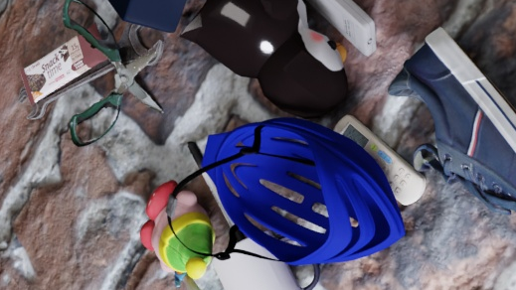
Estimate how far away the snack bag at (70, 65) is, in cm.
126.5
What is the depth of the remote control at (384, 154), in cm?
102.5
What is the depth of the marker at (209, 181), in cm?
114.0
